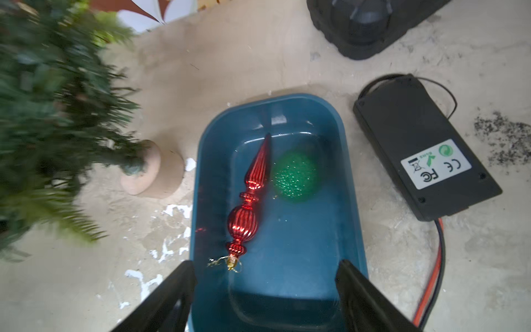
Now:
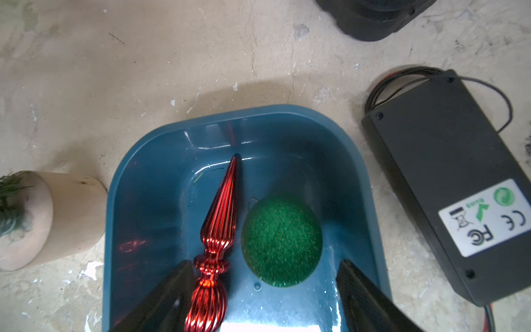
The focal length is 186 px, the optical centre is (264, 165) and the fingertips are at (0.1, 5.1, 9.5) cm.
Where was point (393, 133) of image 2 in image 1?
[371, 113]
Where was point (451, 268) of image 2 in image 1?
[410, 198]
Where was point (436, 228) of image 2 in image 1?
[398, 171]
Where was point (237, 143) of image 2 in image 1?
[268, 125]
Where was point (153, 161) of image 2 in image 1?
[221, 132]
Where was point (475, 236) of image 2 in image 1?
[425, 176]
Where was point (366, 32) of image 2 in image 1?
[356, 54]
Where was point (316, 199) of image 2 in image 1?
[320, 159]
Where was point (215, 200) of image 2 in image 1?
[254, 160]
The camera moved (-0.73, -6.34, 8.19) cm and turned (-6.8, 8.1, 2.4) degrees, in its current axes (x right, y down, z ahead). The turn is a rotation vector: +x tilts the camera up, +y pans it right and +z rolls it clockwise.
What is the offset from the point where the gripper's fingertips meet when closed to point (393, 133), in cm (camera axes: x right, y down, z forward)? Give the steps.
Match in image 1: (371, 113)
Lens distortion: small
Without the rotation = (371, 113) rotated by (6.8, -8.1, -2.4) degrees = (339, 89)
Shift in x = 339 - 393 = -54 px
Pixels from centre = 339 - 264 = 75 px
Depth = (focal length · move right - pixels from centre · move ahead) / shift = (186 · (-0.73) - 75 · 8.19) / (-54) = (-135.78 - 614.25) / (-54) = -750.03 / (-54) = 13.9 cm
Right of the camera ≈ 9.7 cm
Down from the camera ≈ -2.2 cm
From the fingertips = (right, down, depth) - fingertips = (9.7, -2.2, 13.9) - (0.1, 5.1, 9.5) = (9.6, -7.3, 4.4) cm
Between the fingers? no
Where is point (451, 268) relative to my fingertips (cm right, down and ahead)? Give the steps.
Match in image 1: (410, 198)
Lens distortion: small
Without the rotation = (410, 198) rotated by (6.8, -8.1, -2.4) degrees = (371, 169)
Shift in y = 169 - 268 = -99 px
Pixels from centre = 169 - 165 = 4 px
Depth = (focal length · move down - pixels from centre · move ahead) / shift = (186 · (-6.34) - 4 · 8.19) / (-99) = (-1179.24 - 32.76) / (-99) = -1212 / (-99) = 12.2 cm
Right of the camera ≈ 12.3 cm
Down from the camera ≈ 6.3 cm
From the fingertips = (right, down, depth) - fingertips = (12.3, 6.3, 12.2) - (0.1, 5.1, 9.5) = (12.2, 1.2, 2.7) cm
Between the fingers? no
